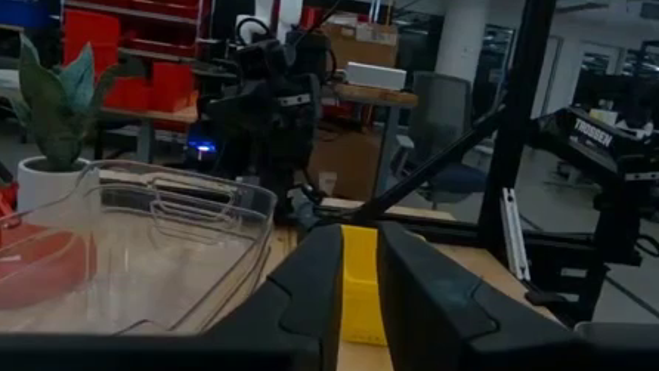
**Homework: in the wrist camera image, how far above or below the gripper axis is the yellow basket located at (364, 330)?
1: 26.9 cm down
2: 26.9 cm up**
1

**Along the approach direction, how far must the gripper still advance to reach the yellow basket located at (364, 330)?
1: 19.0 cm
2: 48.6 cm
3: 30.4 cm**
3

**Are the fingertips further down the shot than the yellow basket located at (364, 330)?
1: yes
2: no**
2

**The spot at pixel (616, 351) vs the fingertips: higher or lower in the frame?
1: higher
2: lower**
2

